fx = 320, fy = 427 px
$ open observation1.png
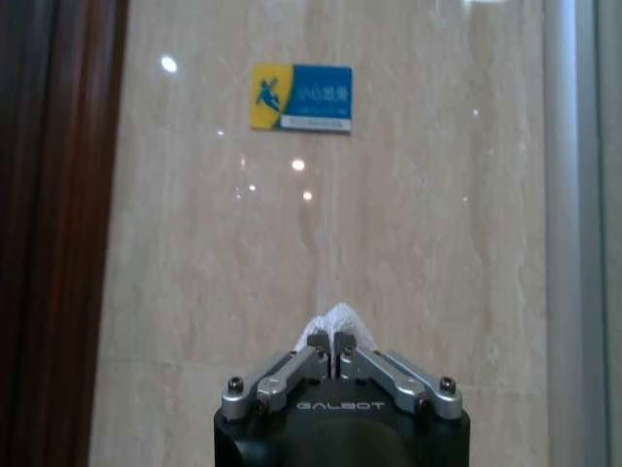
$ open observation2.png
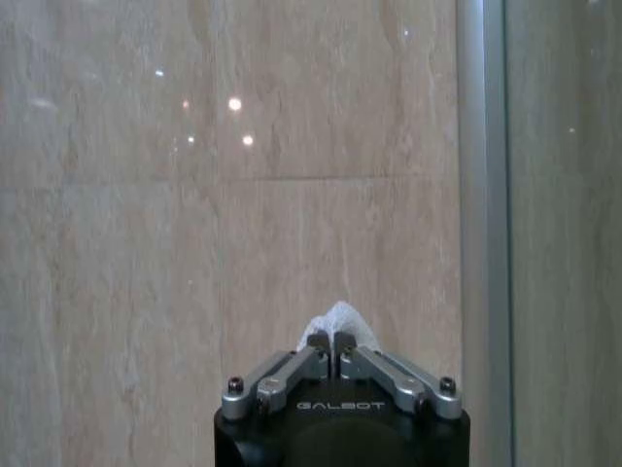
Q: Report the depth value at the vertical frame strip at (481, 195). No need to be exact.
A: roughly 32 centimetres
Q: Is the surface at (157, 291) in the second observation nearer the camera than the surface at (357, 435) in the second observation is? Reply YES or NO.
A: NO
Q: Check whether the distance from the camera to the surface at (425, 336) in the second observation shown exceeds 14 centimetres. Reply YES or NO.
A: YES
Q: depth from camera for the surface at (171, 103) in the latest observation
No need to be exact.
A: roughly 32 centimetres
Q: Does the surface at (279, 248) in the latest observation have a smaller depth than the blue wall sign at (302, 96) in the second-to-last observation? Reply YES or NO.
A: YES
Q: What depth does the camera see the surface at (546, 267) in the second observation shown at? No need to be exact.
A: roughly 37 centimetres
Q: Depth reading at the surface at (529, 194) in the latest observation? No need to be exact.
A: roughly 37 centimetres
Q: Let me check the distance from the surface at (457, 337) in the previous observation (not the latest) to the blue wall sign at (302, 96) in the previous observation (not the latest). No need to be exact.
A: roughly 28 centimetres
